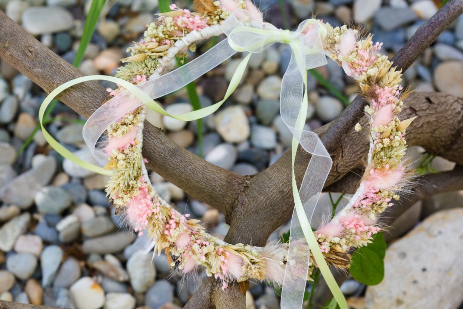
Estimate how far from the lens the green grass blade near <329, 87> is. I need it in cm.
58.0 centimetres

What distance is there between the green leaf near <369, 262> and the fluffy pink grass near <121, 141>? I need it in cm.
19.1 centimetres

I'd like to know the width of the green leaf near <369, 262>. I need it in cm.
2.3 centimetres

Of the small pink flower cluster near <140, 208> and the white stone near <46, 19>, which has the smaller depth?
The small pink flower cluster

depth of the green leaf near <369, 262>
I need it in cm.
46.7 centimetres

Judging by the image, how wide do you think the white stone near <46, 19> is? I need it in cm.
2.6 centimetres

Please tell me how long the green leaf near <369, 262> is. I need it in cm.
3.7 centimetres

